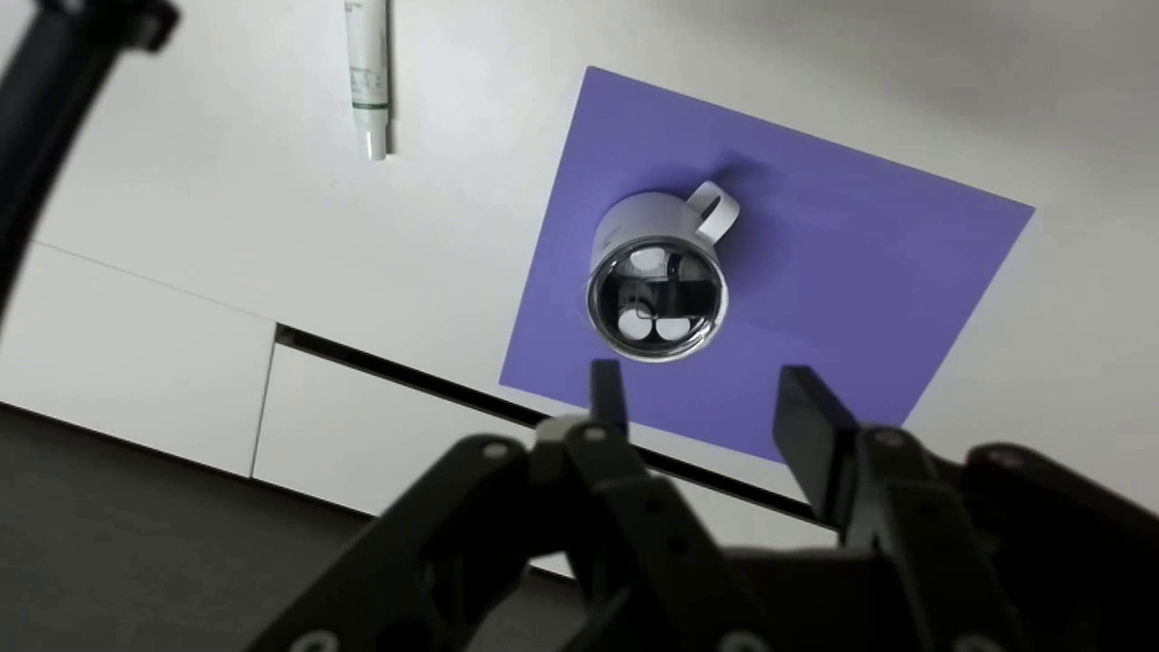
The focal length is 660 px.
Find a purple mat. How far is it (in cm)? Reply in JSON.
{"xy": [841, 234], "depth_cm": 47.7}
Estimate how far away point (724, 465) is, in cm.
57.6
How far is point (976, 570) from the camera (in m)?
0.084
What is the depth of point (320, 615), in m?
0.081
